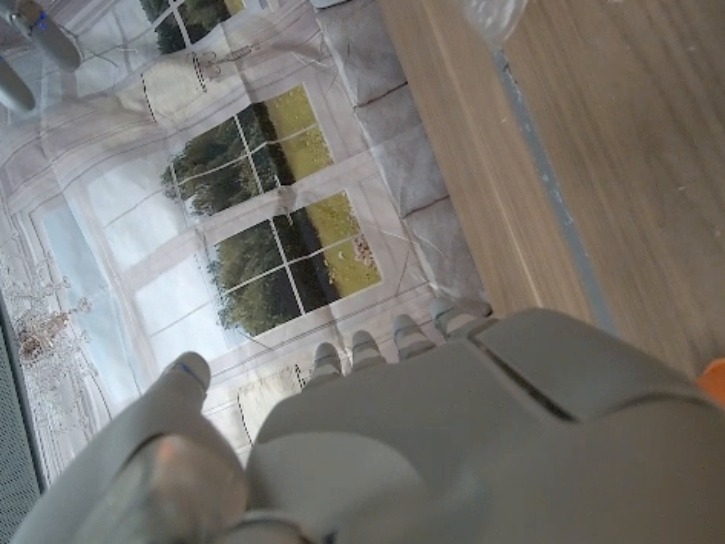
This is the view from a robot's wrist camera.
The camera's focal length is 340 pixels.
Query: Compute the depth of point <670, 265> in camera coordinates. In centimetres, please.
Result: 19.2
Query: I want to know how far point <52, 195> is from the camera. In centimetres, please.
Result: 55.5
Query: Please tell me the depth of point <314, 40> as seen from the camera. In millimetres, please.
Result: 588
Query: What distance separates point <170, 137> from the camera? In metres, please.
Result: 0.561
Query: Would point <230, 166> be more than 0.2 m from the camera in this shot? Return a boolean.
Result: true
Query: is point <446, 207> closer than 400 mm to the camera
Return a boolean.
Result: false
